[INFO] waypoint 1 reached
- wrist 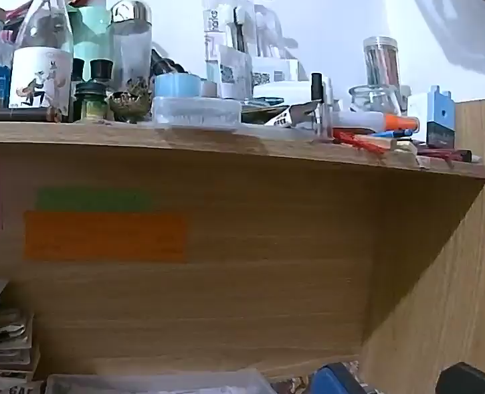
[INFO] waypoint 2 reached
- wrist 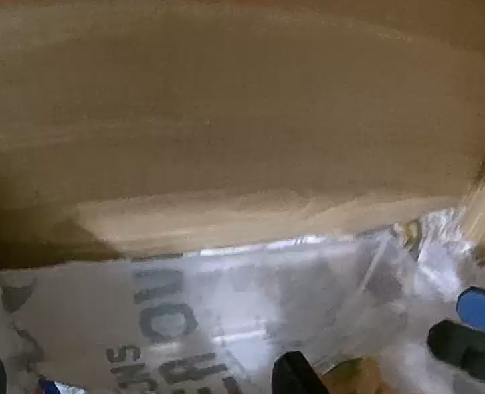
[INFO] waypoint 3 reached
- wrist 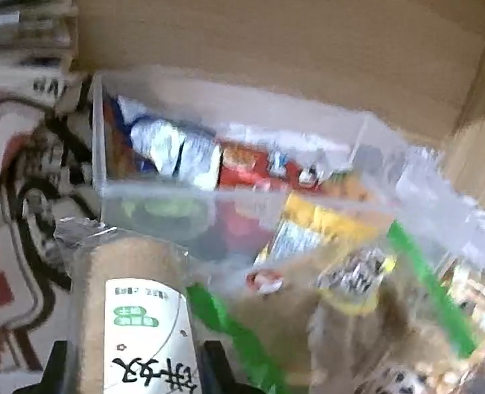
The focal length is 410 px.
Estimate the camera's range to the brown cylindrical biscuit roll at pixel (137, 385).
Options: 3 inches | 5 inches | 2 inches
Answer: 3 inches
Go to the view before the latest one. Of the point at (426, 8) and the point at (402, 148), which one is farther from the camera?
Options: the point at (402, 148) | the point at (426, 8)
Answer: the point at (402, 148)
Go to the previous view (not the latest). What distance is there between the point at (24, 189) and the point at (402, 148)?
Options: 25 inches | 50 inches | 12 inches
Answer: 12 inches
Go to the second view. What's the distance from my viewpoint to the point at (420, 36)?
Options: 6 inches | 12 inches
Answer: 12 inches
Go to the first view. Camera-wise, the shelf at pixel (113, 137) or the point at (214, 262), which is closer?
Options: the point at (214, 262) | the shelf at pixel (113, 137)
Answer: the shelf at pixel (113, 137)
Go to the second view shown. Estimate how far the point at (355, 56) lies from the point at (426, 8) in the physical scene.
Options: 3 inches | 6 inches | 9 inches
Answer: 3 inches
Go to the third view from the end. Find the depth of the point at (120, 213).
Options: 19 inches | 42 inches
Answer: 19 inches
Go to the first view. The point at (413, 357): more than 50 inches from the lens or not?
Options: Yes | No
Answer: No
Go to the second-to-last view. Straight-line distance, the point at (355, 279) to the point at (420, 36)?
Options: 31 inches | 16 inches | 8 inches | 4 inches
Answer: 8 inches
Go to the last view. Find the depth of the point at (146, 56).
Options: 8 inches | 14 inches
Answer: 14 inches
